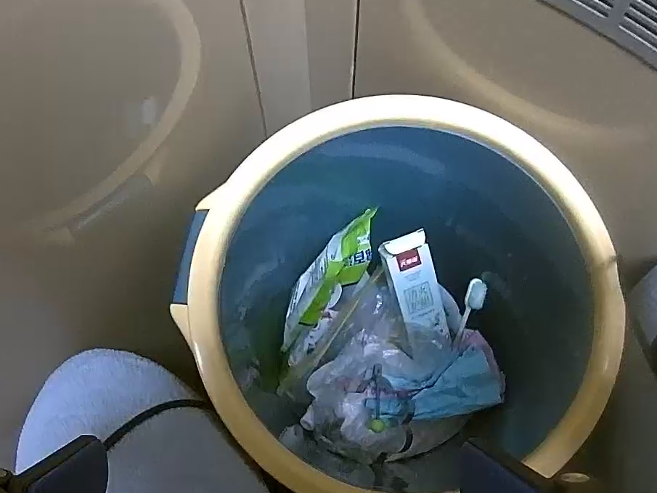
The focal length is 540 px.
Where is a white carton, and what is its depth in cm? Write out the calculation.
Position in the image: (412, 280)
Edges: (400, 237), (427, 327)
Size in the image = sqrt((427 - 400)^2 + (327 - 237)^2) = 94 px
Physical size: about 8.8 cm
Distance from the camera = focal length * physical size / size in the image = 540 * 8.8 / 94 = 50.6 cm
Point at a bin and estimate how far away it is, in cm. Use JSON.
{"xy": [502, 211], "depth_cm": 40.4}
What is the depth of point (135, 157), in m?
0.307
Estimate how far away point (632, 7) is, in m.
0.206
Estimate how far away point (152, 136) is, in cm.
31.1
